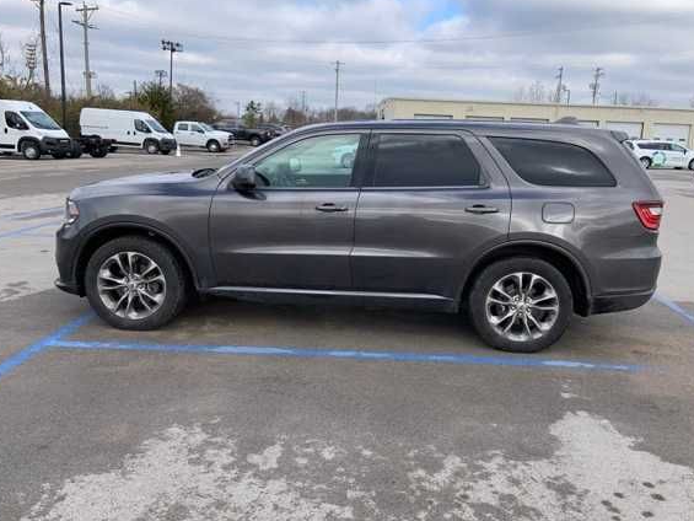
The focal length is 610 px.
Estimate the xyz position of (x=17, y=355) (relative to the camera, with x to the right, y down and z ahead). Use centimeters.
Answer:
(-244, 71, 460)

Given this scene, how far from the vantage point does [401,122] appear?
4897 mm

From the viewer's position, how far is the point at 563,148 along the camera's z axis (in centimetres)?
471

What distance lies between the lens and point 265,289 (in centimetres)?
490

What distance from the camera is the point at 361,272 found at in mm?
4733

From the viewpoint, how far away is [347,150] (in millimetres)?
4807

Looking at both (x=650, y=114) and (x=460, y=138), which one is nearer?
(x=460, y=138)

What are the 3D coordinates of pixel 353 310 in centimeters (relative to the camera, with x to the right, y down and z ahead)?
(6, 48, 588)

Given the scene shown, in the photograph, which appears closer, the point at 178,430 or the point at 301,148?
the point at 178,430

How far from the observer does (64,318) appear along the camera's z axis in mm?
5476

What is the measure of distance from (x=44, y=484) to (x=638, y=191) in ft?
14.1

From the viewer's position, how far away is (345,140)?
15.8 feet

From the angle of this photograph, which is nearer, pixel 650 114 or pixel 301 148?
pixel 301 148

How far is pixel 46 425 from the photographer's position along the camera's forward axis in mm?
3558

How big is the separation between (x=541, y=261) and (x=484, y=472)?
1.98 meters

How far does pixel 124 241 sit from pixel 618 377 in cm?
394

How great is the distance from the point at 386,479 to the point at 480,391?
1281 millimetres

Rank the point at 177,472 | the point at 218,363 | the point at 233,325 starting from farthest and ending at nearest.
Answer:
the point at 233,325 > the point at 218,363 > the point at 177,472

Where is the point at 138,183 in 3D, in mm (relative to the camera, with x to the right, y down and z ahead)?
(-1720, -634, 5061)

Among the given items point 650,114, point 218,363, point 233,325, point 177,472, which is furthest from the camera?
point 650,114

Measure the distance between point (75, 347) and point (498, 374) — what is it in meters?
3.22

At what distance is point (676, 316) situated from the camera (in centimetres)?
604

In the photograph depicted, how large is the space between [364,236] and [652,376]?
2364 millimetres
